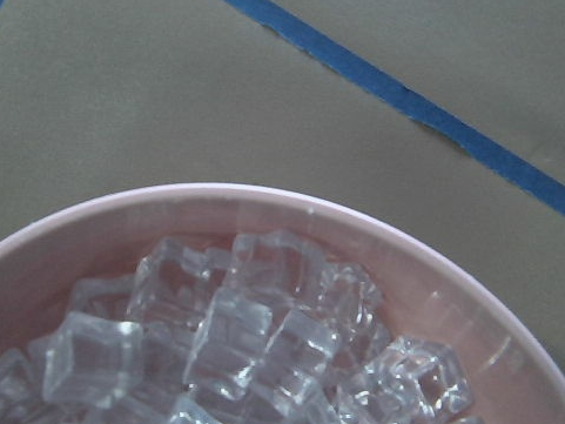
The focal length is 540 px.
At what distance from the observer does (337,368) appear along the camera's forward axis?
0.571ft

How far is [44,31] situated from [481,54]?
183 mm

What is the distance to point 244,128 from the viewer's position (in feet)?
0.748

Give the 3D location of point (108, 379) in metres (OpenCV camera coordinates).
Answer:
(-0.054, 0.052, 0.166)

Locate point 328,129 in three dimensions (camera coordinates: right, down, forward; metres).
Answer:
(0.019, -0.034, 0.226)

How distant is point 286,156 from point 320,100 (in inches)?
1.06

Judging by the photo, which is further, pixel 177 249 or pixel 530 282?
pixel 530 282

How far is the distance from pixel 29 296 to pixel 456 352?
134mm

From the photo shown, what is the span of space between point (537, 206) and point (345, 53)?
0.325 feet

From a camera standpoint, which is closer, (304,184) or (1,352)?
(1,352)

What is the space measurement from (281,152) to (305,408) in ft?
0.345

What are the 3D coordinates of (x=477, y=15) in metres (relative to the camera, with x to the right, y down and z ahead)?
(0.078, -0.079, 0.224)

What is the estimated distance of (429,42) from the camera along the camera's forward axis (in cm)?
22.5

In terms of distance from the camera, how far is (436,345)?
0.177 meters

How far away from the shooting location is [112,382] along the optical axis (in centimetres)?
16.7

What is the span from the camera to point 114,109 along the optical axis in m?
0.231

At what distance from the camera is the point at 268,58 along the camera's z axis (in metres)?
0.228

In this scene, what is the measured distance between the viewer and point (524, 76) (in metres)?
0.223

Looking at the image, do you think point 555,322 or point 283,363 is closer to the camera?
point 283,363

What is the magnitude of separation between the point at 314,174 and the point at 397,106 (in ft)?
0.143

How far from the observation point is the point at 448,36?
22.4 centimetres
